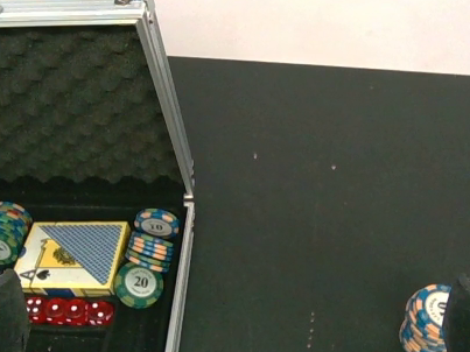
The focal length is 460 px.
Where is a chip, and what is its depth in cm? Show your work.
Pixel: (140, 286)
Edges: (115, 278), (158, 295)
Apparent size = sqrt((158 - 115)**2 + (295 - 278)**2) = 46 px
True size ~ 3.8 cm
Distance from the camera = focal length * true size / apparent size = 460 * 3.8 / 46 = 38.0 cm
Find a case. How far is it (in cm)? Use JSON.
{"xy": [39, 91], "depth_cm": 32.8}
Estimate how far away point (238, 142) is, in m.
0.524
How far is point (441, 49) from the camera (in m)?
0.578
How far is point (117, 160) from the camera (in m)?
0.397
